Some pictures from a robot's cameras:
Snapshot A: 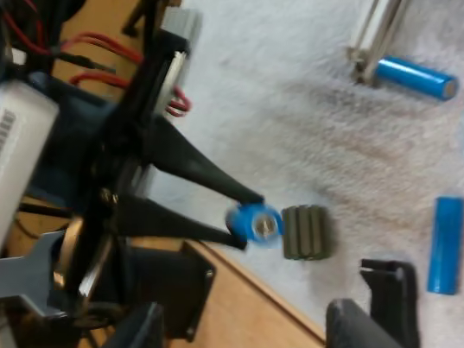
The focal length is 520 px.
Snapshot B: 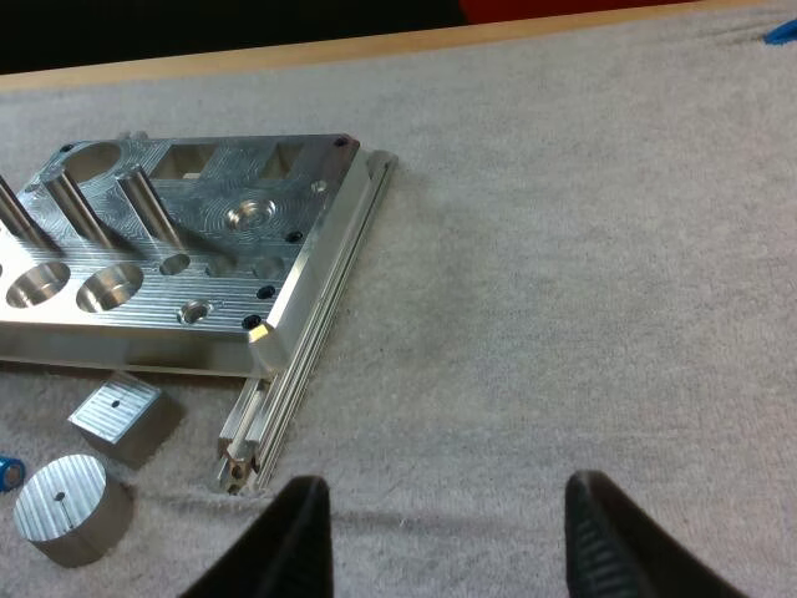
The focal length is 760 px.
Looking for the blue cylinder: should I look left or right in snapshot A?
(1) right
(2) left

1

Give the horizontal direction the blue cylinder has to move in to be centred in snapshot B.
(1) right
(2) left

1

